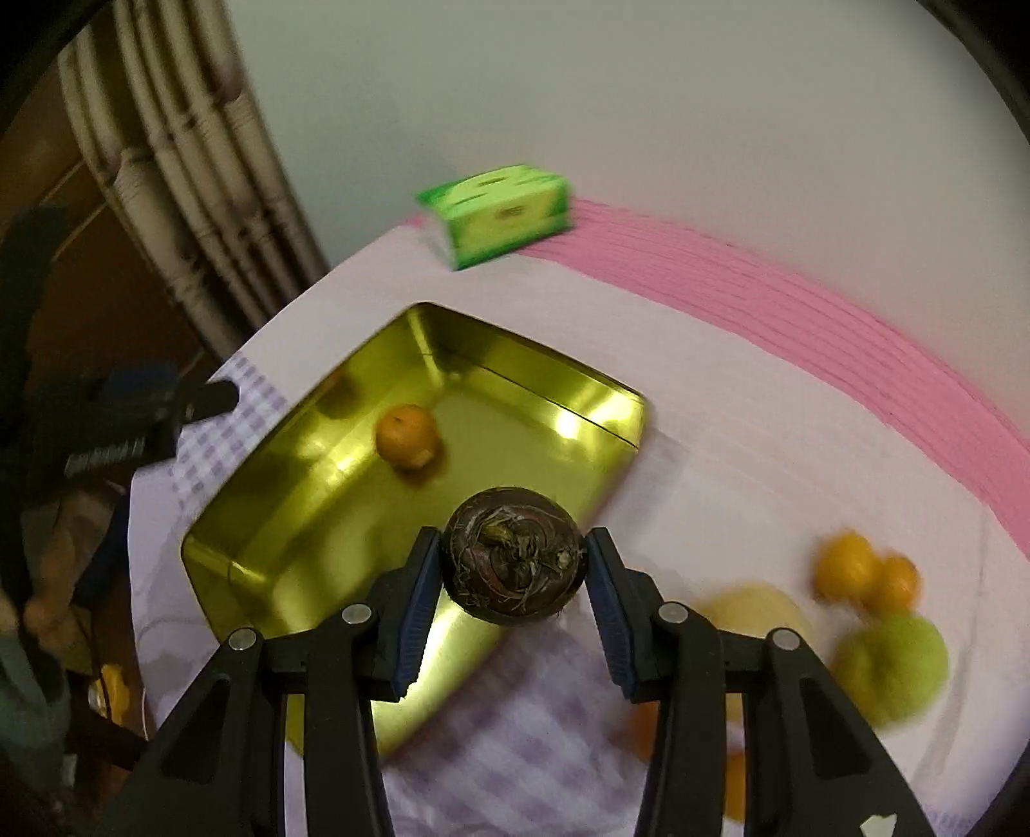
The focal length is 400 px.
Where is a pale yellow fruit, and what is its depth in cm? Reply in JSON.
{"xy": [760, 612], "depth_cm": 12.3}
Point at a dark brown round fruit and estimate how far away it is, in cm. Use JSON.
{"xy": [514, 564], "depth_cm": 9.9}
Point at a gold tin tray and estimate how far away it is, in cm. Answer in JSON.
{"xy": [303, 413], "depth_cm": 21.6}
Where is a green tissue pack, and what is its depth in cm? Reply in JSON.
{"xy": [499, 216], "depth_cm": 32.1}
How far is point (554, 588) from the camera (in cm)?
10.0
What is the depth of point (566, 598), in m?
0.10
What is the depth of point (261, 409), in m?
0.28
